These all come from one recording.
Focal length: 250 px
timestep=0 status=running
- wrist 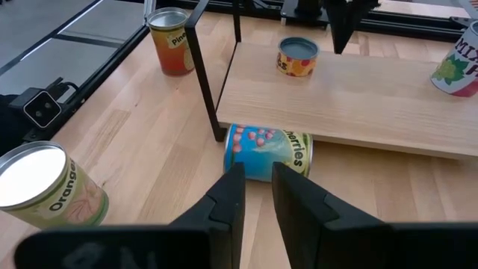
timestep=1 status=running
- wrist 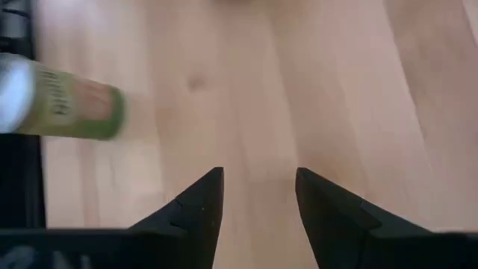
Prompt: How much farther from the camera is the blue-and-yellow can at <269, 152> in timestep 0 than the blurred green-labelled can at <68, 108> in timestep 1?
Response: 0.057 meters

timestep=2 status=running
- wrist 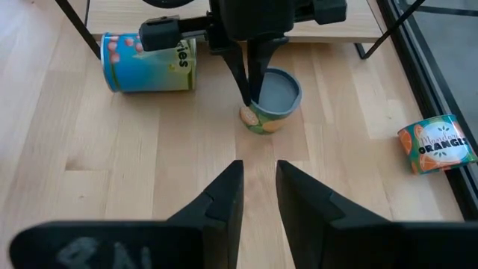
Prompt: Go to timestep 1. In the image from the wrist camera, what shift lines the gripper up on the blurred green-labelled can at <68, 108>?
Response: left by 0.167 meters, up by 0.001 meters

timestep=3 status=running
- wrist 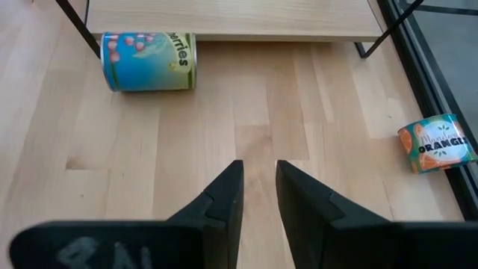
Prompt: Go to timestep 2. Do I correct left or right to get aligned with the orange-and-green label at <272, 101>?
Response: right

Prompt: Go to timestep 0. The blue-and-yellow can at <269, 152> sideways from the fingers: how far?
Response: right by 0.023 meters

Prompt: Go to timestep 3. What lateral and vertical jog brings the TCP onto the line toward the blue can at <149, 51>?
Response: left by 0.108 meters, up by 0.049 meters

